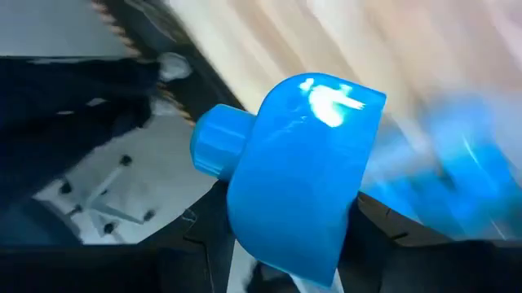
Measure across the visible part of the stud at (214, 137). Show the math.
Actual span ≈ 1.9 cm
Edges: (193, 129), (243, 149)
Span in pixels = √((243 − 193)² + (149 − 129)²) = 54 px
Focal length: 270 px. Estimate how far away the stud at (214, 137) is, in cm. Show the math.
Depth = focal length × actual span ÷ span in pixels = 270 × 1.9 ÷ 54 = 9.5 cm
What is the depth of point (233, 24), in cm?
33.2
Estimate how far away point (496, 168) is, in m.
0.323
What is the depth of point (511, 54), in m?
0.276
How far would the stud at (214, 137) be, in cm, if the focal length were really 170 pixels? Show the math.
Depth = focal length × actual span ÷ span in pixels = 170 × 1.9 ÷ 54 = 6.0 cm
